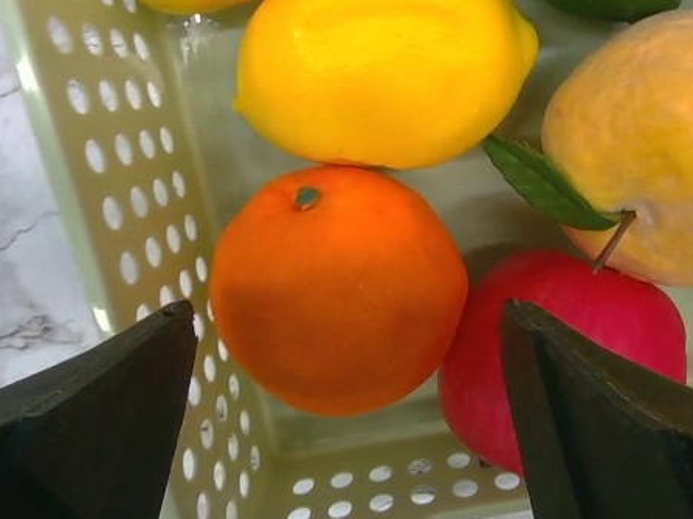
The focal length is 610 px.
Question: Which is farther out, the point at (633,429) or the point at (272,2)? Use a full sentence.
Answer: Seen from the camera, of the point at (633,429) and the point at (272,2) the further one is the point at (272,2).

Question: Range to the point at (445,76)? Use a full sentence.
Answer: From the lens, the point at (445,76) is about 15.4 centimetres away.

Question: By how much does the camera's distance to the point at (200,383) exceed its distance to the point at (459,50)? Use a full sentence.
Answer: How much farther the point at (200,383) is than the point at (459,50) from the camera: 4.1 centimetres.

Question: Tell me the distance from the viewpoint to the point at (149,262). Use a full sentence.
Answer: In camera coordinates, the point at (149,262) has a depth of 17.2 centimetres.

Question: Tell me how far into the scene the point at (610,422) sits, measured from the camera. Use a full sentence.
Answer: Along the camera's viewing axis, the point at (610,422) is 8.2 centimetres out.

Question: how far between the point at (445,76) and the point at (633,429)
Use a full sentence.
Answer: A string stretched from the point at (445,76) to the point at (633,429) would measure 10.5 centimetres.

